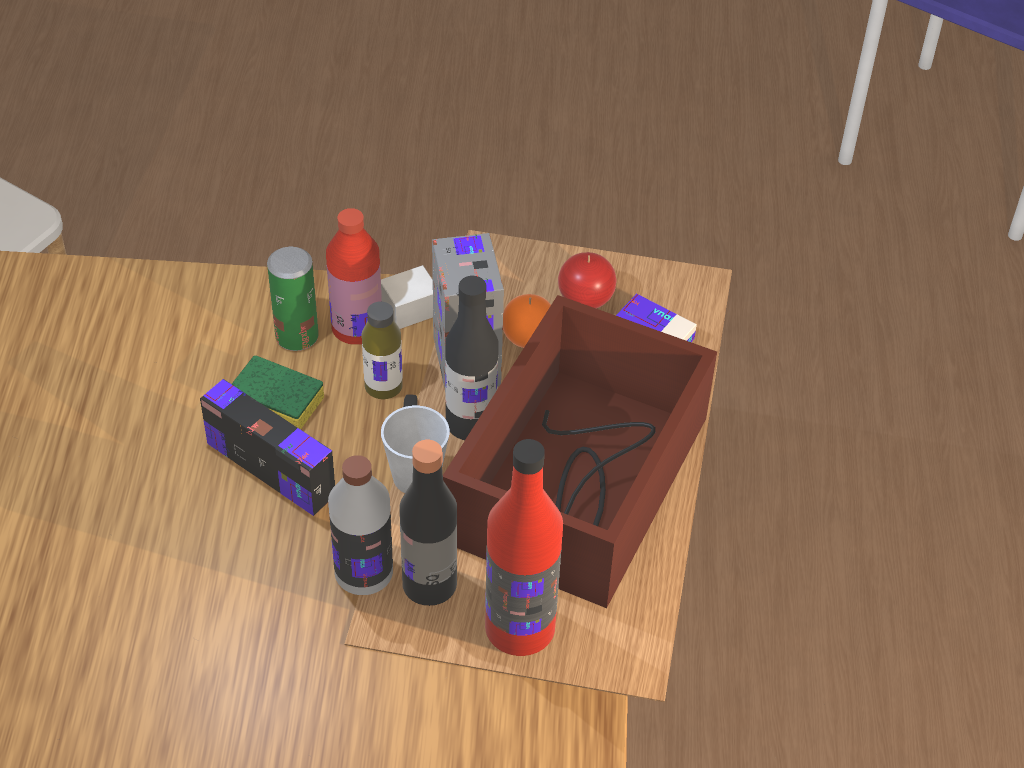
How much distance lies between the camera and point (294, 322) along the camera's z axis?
6.999 ft

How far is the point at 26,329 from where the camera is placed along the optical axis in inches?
86.19

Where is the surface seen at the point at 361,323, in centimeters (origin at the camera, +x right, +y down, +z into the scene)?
(-18.3, -7.3, 215.9)

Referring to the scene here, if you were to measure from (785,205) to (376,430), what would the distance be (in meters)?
1.702

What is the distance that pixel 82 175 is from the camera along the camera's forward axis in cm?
359.4

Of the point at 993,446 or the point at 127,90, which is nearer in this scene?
the point at 993,446

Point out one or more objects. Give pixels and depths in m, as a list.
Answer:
- block (409, 296): 2.182 m
- sponge (281, 389): 2.097 m

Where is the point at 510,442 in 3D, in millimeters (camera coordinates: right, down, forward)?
(-2, 68, 2062)

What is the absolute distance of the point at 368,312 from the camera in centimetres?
204.4

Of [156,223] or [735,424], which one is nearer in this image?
[735,424]

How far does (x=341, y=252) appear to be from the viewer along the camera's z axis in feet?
6.832

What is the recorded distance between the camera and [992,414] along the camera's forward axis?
3237 millimetres

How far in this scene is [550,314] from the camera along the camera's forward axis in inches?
81.07

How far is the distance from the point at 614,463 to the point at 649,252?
57.99 inches

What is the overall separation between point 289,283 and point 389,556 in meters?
0.367

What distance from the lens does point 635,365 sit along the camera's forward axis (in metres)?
2.086

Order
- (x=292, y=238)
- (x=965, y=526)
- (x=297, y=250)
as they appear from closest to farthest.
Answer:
1. (x=297, y=250)
2. (x=965, y=526)
3. (x=292, y=238)

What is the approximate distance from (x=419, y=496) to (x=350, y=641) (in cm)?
20.0
